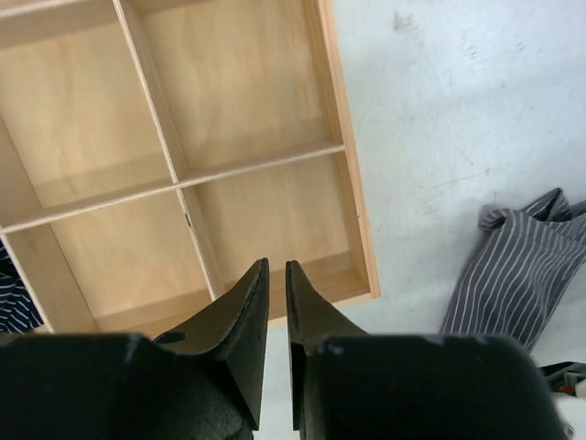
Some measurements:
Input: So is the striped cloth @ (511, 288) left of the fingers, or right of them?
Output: The striped cloth @ (511, 288)? right.
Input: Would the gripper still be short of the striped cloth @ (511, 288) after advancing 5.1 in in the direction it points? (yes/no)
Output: no
